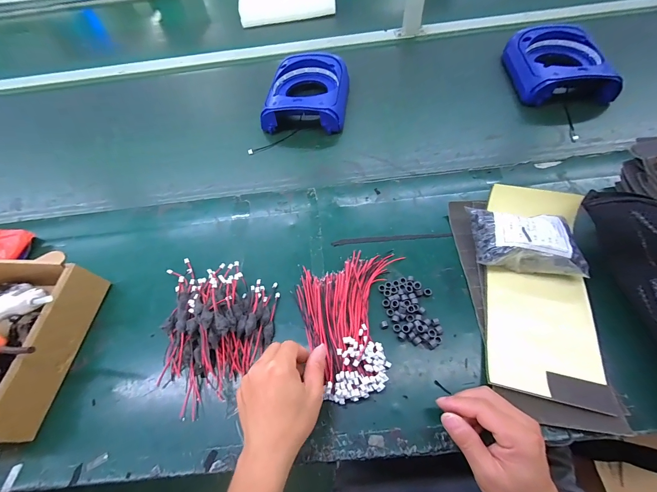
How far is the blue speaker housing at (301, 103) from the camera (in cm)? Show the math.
Endpoints: (268, 92), (349, 92)
Physical span ≈ 18.1 cm
Apparent span = 349 − 268 = 81 px
Focal length ≈ 290 px
Depth = focal length × physical span / apparent span = 290 × 18.1 / 81 = 64.8 cm
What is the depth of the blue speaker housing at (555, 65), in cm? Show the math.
Endpoints: (508, 76), (620, 76)
Physical span ≈ 24.6 cm
Apparent span = 620 − 508 = 112 px
Depth = focal length × physical span / apparent span = 290 × 24.6 / 112 = 63.7 cm
